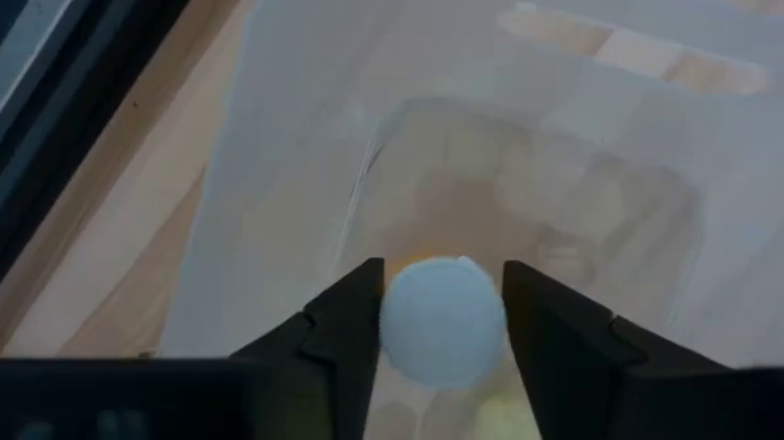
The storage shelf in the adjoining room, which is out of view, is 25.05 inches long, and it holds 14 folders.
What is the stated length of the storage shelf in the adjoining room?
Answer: The storage shelf is stated to be 25.05 inches long.
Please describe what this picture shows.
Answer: A dark two-fingered gripper is positioned around a pale, round-topped object above a translucent plastic container on a wooden surface.
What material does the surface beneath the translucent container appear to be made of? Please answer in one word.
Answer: Wood
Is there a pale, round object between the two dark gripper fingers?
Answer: Yes, there is.
